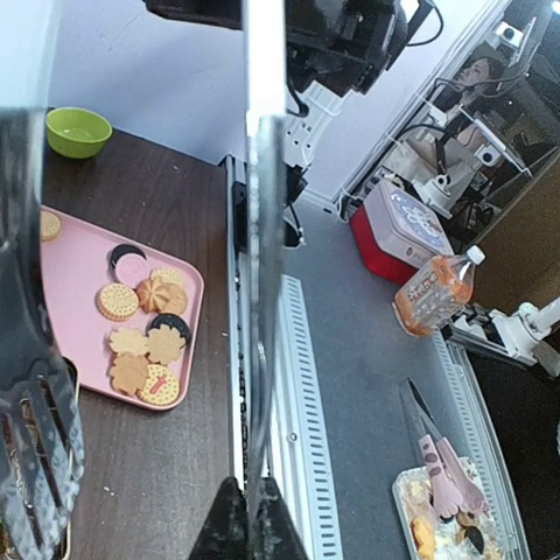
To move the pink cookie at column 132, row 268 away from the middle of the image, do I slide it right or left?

left

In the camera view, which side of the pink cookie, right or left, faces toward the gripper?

right

